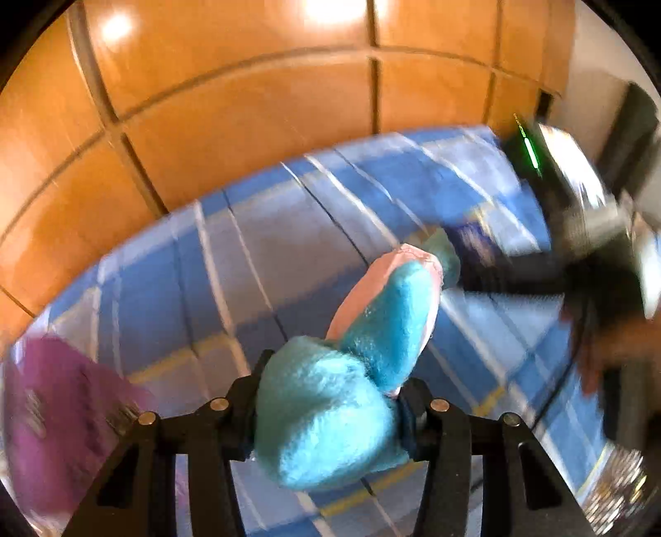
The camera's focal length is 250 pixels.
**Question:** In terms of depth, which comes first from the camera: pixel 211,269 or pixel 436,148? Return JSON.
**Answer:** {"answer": "pixel 211,269"}

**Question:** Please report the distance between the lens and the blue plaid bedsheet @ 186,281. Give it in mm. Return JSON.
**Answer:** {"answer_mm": 233}

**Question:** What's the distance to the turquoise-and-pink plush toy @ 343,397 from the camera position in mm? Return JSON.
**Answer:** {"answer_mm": 73}

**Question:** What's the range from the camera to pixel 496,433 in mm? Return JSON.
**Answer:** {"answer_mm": 62}

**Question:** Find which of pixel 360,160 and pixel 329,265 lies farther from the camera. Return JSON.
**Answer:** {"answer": "pixel 360,160"}

